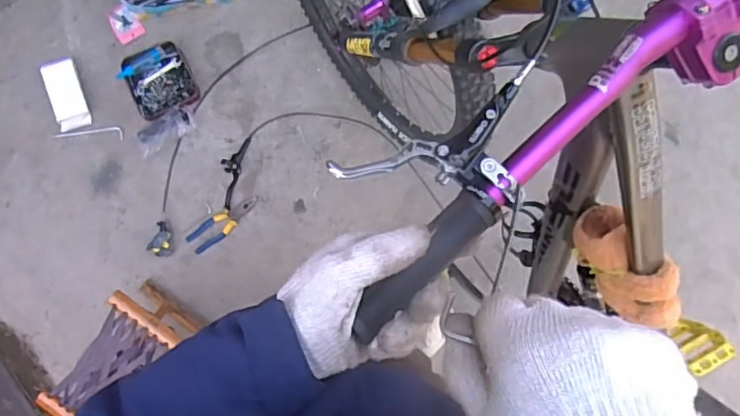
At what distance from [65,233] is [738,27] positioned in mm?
1293

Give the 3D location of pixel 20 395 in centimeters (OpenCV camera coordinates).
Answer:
(-83.1, 44.6, 125.2)

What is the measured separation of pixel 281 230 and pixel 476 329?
108.1cm

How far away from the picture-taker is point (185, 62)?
132.2cm

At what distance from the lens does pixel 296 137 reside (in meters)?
1.380

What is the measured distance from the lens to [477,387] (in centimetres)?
33.4

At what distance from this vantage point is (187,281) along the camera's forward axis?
1.311 meters

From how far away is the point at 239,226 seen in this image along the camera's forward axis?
1335 millimetres

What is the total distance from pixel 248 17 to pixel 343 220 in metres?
0.559

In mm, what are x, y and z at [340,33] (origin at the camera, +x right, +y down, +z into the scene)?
(-59, -334, 1072)

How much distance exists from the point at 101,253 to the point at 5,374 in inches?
14.51

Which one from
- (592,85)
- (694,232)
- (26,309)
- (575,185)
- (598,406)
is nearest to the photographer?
(598,406)

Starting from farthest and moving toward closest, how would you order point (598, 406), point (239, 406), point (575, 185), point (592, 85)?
point (575, 185) > point (592, 85) > point (239, 406) > point (598, 406)

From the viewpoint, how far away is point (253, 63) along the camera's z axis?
1.370 m

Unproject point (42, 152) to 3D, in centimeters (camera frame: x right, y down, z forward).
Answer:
(-78.8, -13.4, 126.0)

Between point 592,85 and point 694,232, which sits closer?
point 592,85

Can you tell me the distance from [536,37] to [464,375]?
0.460m

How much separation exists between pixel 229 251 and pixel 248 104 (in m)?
0.363

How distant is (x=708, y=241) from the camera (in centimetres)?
152.4

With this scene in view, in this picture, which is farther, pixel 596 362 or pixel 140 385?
pixel 140 385

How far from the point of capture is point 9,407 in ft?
4.079

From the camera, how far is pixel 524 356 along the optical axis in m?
0.305

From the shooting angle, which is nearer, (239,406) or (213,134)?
(239,406)
